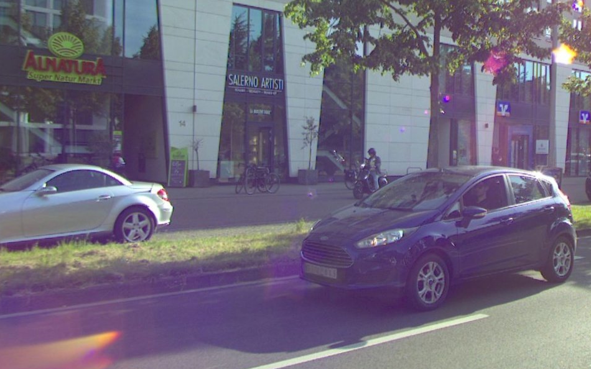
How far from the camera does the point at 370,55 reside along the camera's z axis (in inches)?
434

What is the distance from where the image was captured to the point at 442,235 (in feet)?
21.0

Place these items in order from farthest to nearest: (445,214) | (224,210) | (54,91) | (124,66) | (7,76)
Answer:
(54,91)
(124,66)
(7,76)
(224,210)
(445,214)

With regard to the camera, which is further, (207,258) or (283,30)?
(283,30)

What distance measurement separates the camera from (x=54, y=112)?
23.7 meters

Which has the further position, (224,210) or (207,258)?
(224,210)

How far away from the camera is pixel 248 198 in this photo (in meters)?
19.1

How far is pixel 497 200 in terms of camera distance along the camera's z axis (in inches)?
295

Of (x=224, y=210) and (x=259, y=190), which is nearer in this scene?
(x=224, y=210)

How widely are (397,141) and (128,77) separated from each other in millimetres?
13158

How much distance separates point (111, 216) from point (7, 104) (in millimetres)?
14822

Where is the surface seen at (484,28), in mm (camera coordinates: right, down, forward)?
(3881, -3068, 12238)

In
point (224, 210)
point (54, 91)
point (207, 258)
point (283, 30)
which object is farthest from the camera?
point (283, 30)

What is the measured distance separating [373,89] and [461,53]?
15.7m

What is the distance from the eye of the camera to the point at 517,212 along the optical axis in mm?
7123

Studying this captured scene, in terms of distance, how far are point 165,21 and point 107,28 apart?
1.99 meters

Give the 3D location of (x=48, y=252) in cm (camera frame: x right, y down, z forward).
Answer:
(-319, 84, 842)

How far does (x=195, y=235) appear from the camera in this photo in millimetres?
10525

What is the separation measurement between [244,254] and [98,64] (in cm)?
1481

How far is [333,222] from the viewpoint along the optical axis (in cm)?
698

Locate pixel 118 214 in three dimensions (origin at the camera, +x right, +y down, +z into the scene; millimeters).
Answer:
(-2844, 452, 10322)

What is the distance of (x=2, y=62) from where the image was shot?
19.7 m

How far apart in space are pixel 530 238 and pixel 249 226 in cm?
667
